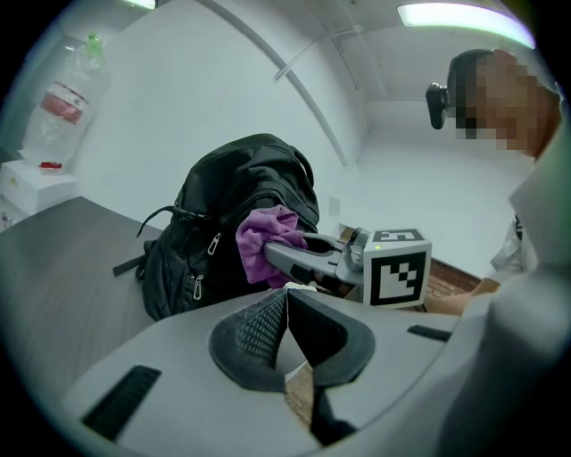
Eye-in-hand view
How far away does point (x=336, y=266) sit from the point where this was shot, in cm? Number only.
14
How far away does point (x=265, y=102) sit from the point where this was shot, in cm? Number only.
73
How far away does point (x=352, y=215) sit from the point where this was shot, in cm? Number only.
151
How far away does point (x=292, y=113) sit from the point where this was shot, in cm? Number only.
89
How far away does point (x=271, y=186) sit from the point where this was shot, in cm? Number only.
22
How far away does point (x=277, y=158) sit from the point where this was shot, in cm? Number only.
23
